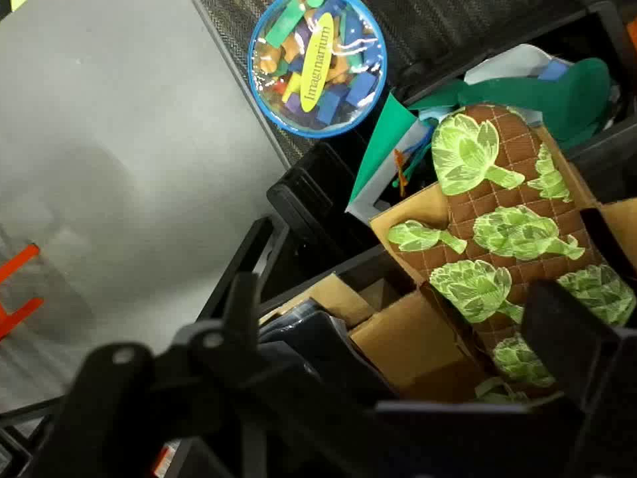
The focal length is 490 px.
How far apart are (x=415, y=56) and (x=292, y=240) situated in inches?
19.87

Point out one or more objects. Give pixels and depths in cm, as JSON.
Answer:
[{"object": "artichoke-print oven mitt", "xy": [510, 245], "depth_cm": 50.5}]

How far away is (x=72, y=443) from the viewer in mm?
80

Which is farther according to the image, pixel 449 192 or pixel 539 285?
pixel 449 192

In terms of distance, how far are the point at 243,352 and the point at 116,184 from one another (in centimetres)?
147.2

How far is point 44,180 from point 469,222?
1412 mm

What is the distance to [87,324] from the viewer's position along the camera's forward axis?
1767mm

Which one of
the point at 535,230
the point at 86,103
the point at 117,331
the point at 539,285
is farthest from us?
the point at 117,331

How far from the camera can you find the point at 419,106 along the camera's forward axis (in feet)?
2.911

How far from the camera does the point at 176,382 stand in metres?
0.108

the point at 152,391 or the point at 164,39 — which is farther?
the point at 164,39

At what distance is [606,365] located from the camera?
0.397 ft

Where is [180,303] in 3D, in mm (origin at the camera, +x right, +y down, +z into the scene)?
(-466, 217, 1634)

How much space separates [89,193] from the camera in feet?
4.852

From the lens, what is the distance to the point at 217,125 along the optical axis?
127.7 centimetres

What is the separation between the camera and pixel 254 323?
0.126m

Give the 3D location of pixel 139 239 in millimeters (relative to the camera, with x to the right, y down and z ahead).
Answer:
(-571, 1, 1532)

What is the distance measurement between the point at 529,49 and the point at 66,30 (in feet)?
3.650
